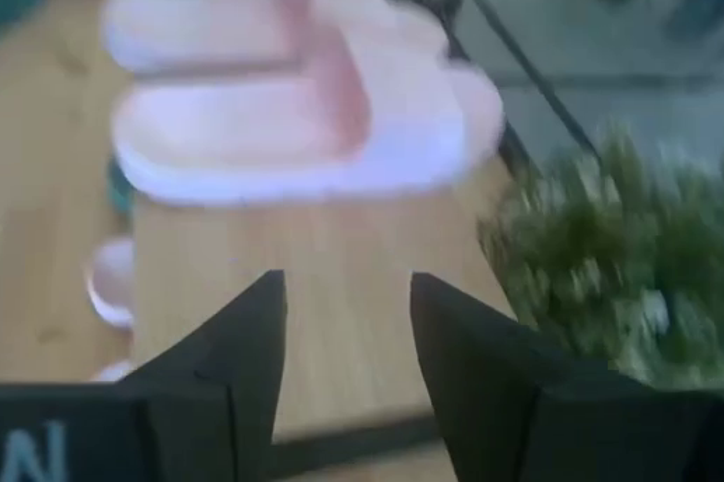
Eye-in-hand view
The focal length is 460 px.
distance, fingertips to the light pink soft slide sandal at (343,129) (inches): 7.0
